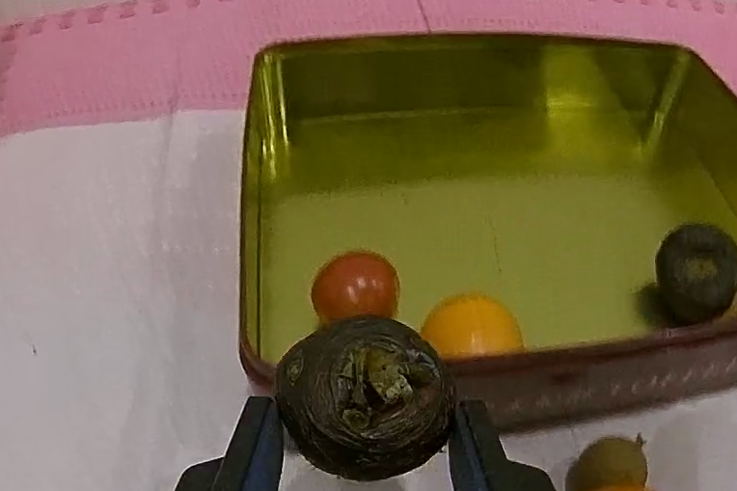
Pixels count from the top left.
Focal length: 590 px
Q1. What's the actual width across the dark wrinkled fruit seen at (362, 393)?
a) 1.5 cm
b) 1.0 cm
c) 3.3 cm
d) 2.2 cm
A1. c

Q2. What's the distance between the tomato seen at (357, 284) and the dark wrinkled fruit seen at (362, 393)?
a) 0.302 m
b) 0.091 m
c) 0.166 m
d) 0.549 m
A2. b

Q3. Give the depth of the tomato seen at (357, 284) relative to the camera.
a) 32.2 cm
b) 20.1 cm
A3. b

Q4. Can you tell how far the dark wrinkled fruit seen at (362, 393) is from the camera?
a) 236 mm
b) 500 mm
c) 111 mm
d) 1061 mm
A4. c

